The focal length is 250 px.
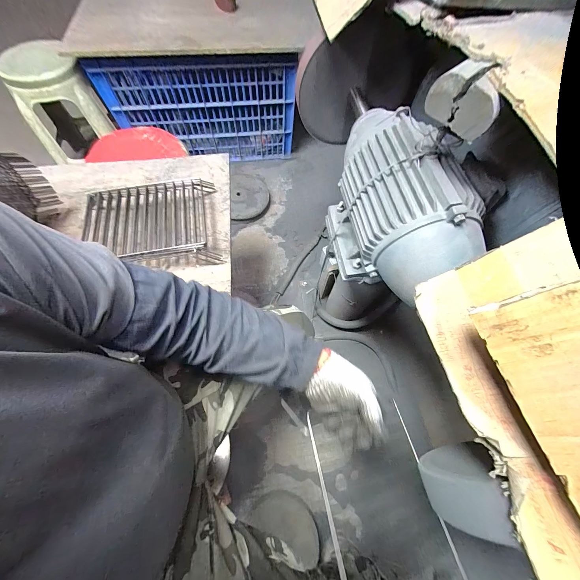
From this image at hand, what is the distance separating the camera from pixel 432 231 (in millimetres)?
382

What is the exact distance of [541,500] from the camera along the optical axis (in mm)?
219

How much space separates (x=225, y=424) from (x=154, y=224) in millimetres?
470

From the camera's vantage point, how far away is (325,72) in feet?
2.173

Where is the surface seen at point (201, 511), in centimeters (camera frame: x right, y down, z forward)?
(-14.2, 35.7, 41.0)

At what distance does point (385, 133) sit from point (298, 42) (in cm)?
85.6

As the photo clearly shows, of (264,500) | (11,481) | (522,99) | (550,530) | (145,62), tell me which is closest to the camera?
(11,481)

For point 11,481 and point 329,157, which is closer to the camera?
point 11,481

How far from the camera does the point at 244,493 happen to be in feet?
2.580

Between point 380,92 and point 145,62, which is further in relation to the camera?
point 145,62

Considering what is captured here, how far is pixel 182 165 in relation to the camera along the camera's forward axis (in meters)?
0.678

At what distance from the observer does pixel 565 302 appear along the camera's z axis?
188mm

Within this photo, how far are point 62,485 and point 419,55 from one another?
1019 millimetres

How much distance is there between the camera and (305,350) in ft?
1.227

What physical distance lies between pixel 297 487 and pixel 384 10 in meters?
1.246

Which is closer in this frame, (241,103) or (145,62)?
(145,62)

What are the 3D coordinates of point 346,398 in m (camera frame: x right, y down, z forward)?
(0.079, 0.152, 0.358)

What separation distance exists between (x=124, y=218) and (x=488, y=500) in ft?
2.590

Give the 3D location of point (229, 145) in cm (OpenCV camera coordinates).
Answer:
(-31.8, -76.6, 134.6)

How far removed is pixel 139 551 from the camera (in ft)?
0.814

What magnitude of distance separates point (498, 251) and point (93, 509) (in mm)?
444

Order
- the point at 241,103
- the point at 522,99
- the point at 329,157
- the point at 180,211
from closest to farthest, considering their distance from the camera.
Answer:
the point at 522,99 → the point at 180,211 → the point at 241,103 → the point at 329,157

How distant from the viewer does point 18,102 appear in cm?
96.4
